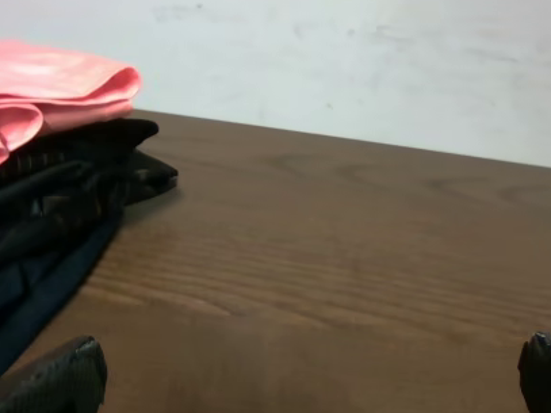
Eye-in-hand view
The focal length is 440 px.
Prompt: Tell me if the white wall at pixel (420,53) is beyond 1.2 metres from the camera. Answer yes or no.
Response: no

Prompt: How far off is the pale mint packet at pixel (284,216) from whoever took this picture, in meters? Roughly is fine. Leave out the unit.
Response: not in view

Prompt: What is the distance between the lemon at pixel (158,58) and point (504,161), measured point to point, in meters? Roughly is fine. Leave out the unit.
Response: not in this picture

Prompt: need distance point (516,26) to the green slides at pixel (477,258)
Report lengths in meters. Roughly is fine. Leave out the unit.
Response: not in this picture

